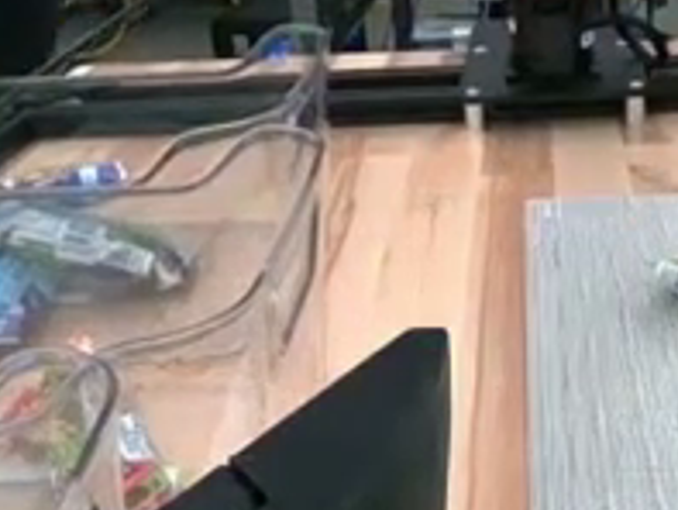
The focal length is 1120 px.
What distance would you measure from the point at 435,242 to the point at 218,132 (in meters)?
0.25

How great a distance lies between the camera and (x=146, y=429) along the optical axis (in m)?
0.45

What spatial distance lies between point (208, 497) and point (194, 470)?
0.36m

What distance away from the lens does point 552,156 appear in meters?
0.67

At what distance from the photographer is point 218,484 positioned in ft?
0.25

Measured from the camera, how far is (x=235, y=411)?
46.0 centimetres

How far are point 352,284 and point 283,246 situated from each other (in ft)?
0.13

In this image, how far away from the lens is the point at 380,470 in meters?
0.08

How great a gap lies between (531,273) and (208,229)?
190 mm

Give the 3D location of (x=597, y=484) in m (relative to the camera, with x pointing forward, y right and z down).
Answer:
(0.389, 0.092, 0.080)

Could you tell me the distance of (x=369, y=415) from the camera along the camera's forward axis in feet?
0.28

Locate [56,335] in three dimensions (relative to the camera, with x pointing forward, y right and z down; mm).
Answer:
(537, -125, 36)

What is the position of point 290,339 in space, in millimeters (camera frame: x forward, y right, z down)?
(507, -19, 37)

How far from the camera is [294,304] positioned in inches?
21.09

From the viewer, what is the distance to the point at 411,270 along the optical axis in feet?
1.83

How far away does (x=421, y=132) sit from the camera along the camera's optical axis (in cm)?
73.8

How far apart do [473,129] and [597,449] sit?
0.36m
